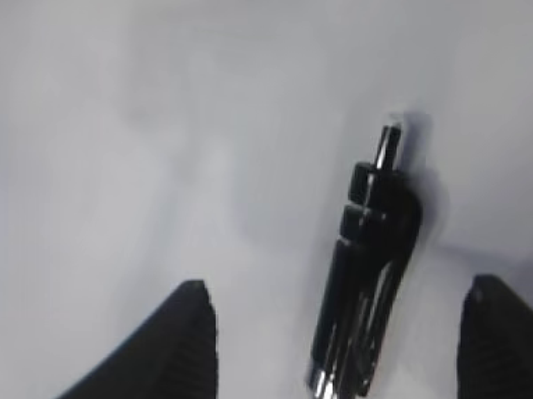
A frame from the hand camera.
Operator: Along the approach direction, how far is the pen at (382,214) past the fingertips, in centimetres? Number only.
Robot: 2.0
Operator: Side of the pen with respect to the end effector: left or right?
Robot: right
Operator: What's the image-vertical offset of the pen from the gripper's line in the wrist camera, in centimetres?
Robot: 0.5 up
